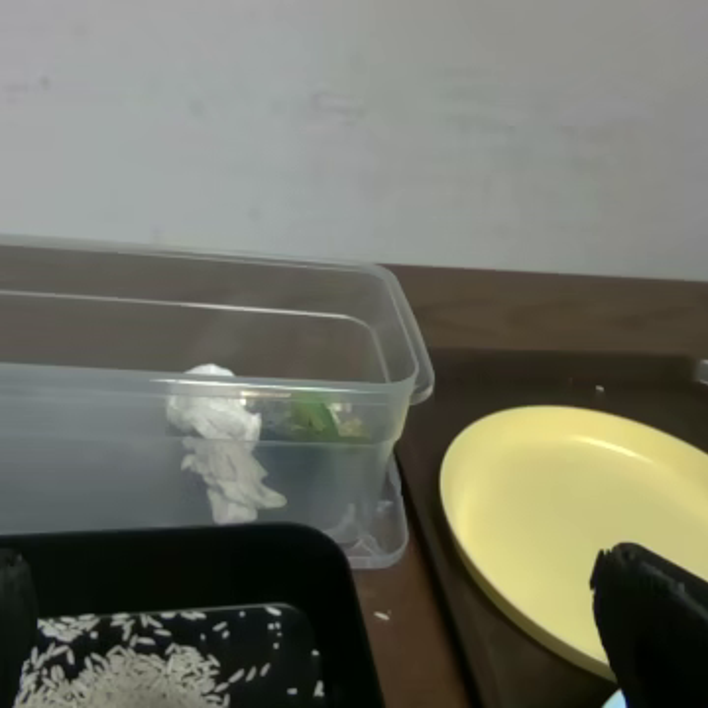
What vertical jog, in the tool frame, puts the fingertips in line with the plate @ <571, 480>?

Move 15.4 cm down.

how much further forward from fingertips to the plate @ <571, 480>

Around 22.6 cm to go.

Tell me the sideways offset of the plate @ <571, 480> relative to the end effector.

Looks like 14.9 cm to the right.

